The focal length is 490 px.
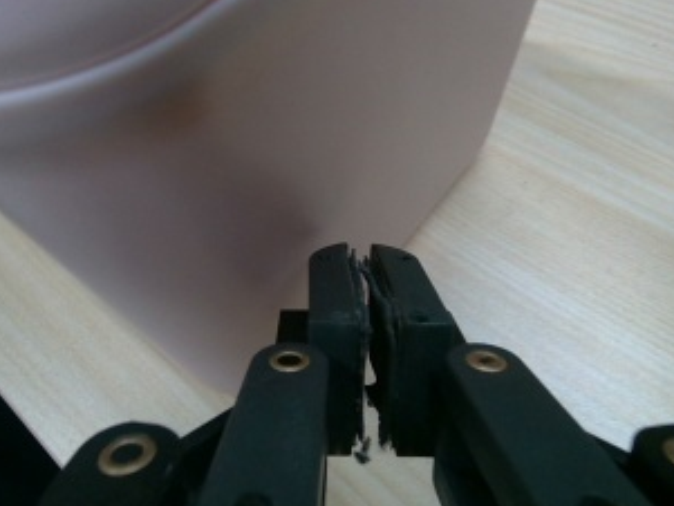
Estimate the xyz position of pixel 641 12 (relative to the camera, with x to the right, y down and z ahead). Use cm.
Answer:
(15.0, -11.9, 24.5)

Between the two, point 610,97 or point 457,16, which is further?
point 610,97

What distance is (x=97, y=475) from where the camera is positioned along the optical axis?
5.2cm

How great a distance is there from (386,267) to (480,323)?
82 millimetres

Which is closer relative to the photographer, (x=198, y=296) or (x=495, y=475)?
(x=495, y=475)

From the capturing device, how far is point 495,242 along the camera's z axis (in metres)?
0.180

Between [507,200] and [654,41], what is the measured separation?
0.124 metres

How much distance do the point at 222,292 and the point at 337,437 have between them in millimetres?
32

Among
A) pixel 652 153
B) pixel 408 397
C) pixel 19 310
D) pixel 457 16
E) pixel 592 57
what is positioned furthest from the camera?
pixel 592 57

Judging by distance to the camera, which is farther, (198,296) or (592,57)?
(592,57)

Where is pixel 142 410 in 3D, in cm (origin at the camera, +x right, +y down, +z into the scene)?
(-6.2, 5.1, 15.2)

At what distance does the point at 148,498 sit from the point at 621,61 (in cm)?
25.9

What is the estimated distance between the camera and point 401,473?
14.1 cm

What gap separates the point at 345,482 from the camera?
0.459 ft

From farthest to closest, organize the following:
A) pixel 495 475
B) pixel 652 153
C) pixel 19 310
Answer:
pixel 652 153
pixel 19 310
pixel 495 475

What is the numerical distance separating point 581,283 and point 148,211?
15.3 centimetres

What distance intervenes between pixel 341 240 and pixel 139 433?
62 millimetres

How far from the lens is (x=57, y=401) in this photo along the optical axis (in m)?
0.154

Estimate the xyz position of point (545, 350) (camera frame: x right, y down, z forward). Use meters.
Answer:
(0.067, 0.031, 0.159)

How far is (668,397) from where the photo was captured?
0.496 ft

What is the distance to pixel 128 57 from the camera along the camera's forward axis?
5.0 cm

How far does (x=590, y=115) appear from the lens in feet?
0.693

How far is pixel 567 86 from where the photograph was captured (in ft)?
0.723
